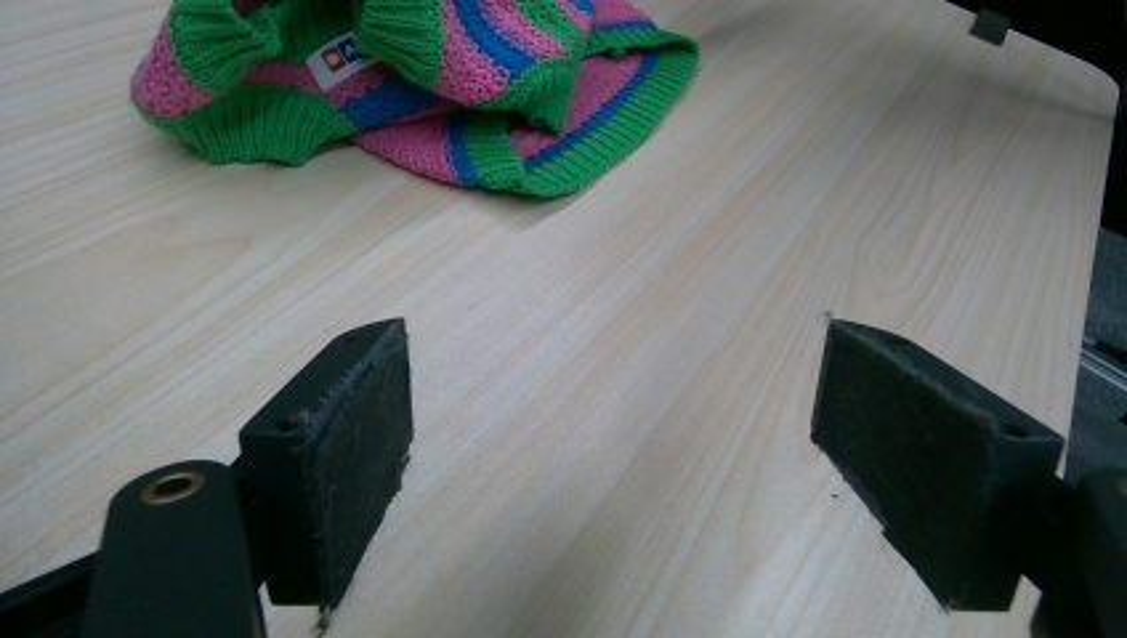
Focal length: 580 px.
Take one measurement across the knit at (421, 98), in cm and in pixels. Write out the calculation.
Real span ≈ 20.1 cm
Edge pixels: (134, 98), (676, 98)
Apparent span = 676 - 134 = 542 px
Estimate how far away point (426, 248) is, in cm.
18.6
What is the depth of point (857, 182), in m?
0.248
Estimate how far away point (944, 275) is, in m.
0.221
